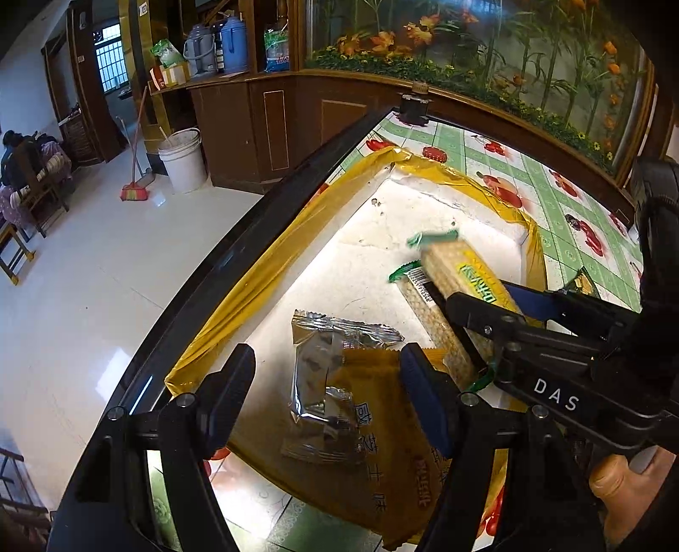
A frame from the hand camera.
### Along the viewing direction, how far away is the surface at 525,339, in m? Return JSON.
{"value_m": 0.084}

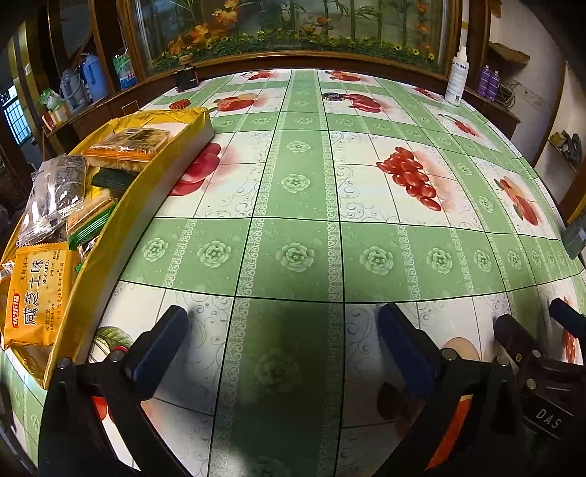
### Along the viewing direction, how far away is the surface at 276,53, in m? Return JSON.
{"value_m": 0.847}

